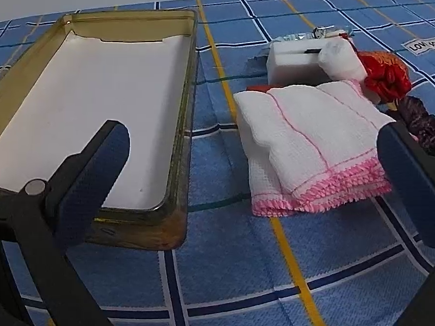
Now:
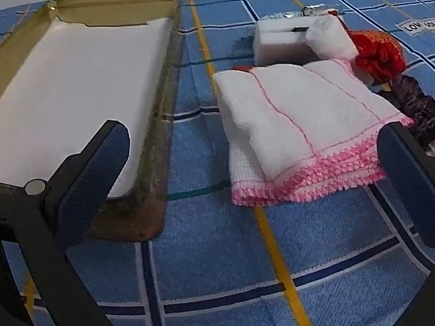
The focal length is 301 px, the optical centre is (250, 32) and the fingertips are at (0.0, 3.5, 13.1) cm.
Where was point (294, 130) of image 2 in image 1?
[309, 147]
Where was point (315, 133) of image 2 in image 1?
[328, 150]
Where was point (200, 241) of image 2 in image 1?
[221, 249]
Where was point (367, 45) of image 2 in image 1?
[375, 67]
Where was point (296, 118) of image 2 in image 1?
[311, 136]
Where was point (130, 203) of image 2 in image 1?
[159, 215]
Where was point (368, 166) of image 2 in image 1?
[376, 180]
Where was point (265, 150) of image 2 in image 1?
[283, 165]
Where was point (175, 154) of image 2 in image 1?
[194, 168]
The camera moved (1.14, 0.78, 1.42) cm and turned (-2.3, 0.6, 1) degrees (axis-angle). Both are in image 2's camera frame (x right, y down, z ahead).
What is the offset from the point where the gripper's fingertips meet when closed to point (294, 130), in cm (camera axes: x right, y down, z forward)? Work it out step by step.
In image 1: (309, 147)
Lens distortion: too large to triangulate
Depth by eye ≈ 16.6 cm
Right of the camera ≈ 2.5 cm
Down from the camera ≈ 5.6 cm
From the fingertips = (right, down, depth) - fingertips = (2.5, 5.6, 16.6) - (0.0, 3.5, 13.1) = (2.5, 2.1, 3.5) cm
Between the fingers? no
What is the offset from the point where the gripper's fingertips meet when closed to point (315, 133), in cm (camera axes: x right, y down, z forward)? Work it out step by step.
In image 1: (328, 150)
Lens distortion: too large to triangulate
Depth by eye ≈ 16.2 cm
Right of the camera ≈ 3.7 cm
Down from the camera ≈ 5.8 cm
From the fingertips = (right, down, depth) - fingertips = (3.7, 5.8, 16.2) - (0.0, 3.5, 13.1) = (3.7, 2.3, 3.1) cm
Between the fingers? no
